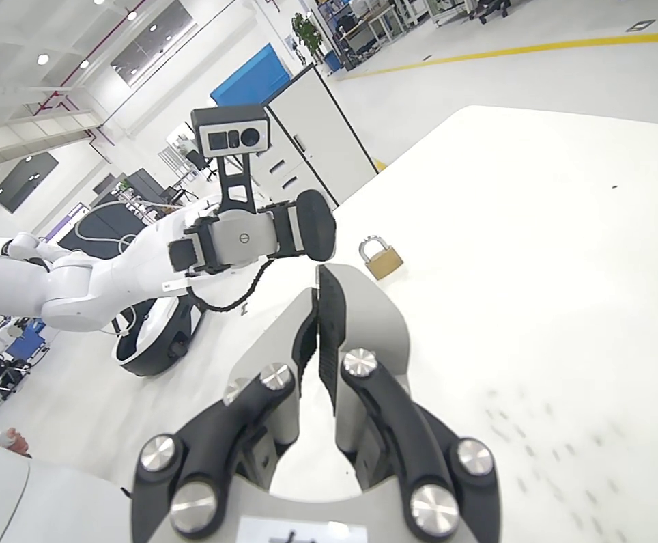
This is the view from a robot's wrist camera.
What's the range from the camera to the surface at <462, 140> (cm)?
Approximately 57.5 centimeters

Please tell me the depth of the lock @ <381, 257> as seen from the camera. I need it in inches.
Approximately 17.3 inches

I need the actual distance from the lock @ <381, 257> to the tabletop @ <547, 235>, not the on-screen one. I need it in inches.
Approximately 7.1 inches

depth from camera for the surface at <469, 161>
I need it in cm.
Approximately 51.6 centimeters

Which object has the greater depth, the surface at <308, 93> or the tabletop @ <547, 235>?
The surface at <308, 93>

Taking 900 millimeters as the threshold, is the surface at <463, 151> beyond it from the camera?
No

